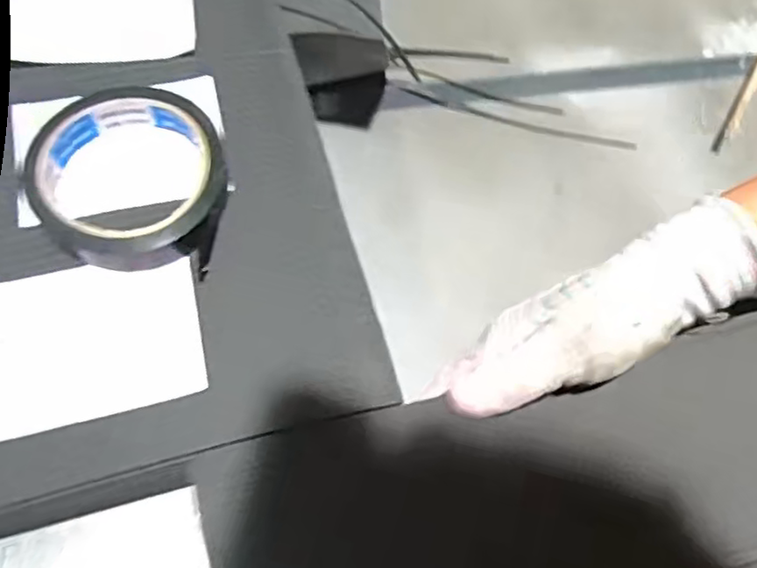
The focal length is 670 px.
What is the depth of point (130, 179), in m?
0.33
